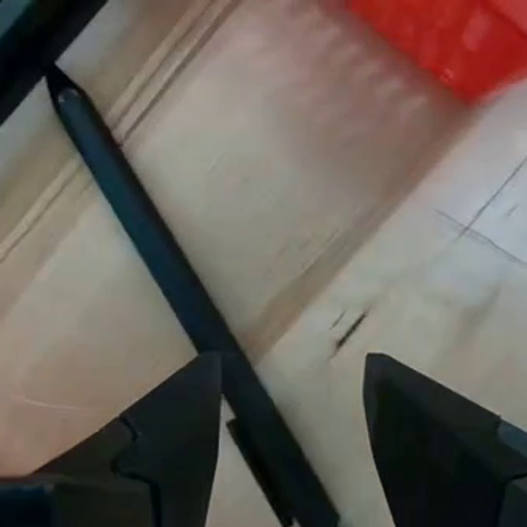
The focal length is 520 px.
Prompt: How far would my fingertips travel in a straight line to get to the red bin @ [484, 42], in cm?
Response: 7.4

